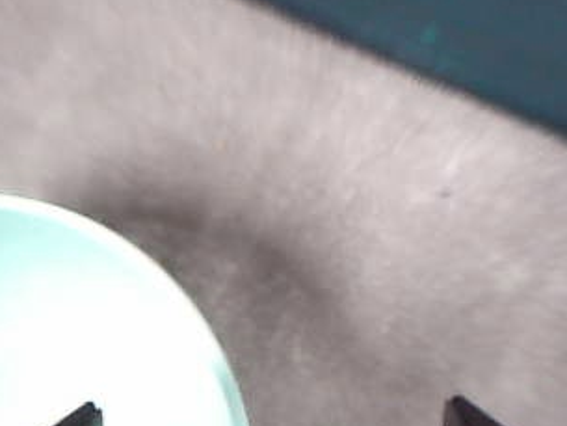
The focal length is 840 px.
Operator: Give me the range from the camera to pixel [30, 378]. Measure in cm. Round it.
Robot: 21 centimeters
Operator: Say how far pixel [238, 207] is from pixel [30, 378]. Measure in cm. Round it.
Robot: 7 centimeters
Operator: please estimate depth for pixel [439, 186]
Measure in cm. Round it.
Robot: 21 centimeters
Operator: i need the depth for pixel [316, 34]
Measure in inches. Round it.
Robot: 9 inches
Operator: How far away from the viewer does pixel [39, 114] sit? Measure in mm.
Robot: 229 millimeters
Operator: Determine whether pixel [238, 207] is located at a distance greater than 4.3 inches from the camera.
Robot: yep
